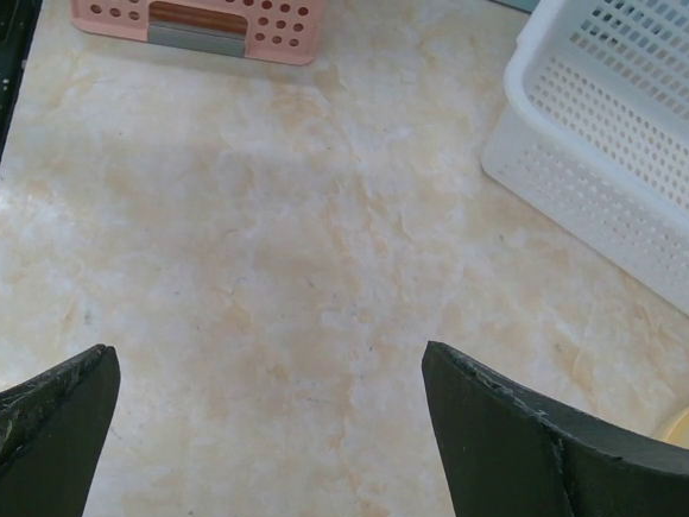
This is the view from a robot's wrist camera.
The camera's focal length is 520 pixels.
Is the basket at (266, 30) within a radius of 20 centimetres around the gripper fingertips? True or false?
false
